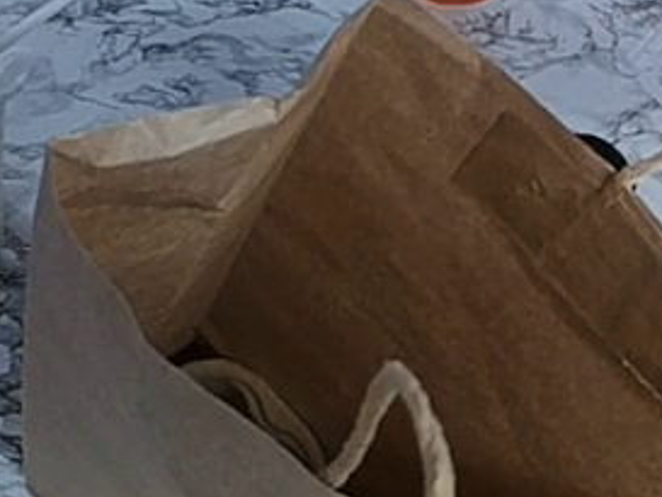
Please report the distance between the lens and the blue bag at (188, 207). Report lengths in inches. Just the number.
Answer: Not in the image
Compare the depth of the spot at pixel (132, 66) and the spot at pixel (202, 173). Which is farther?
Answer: spot at pixel (132, 66)
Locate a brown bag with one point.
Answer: (561, 316)
